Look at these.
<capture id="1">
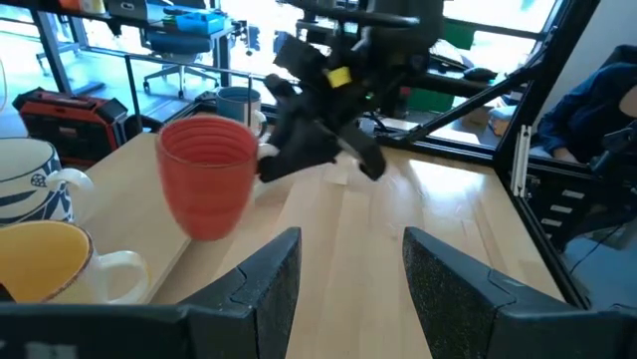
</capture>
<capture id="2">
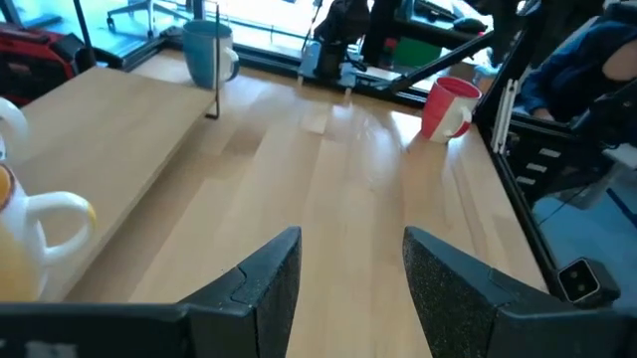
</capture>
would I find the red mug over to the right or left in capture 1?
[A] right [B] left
B
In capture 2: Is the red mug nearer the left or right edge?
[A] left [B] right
B
